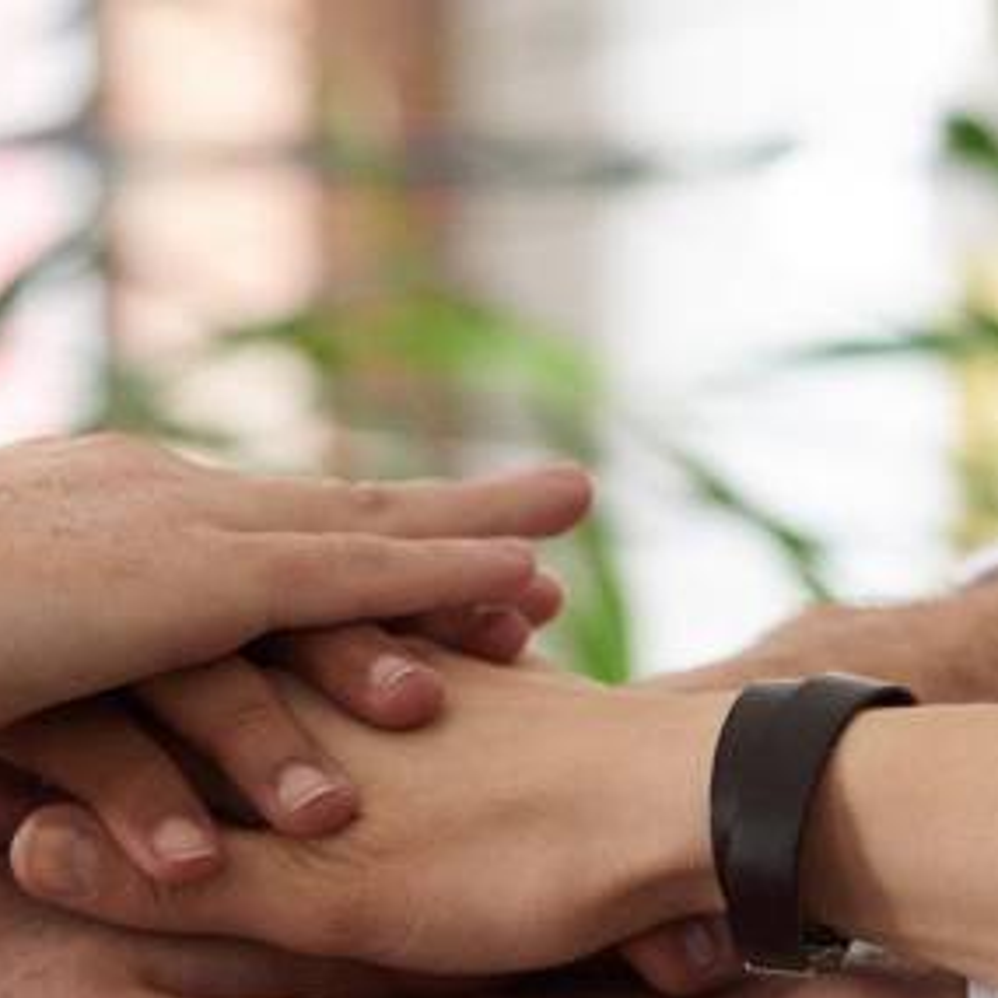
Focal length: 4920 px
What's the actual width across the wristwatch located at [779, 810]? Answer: around 0.019 meters
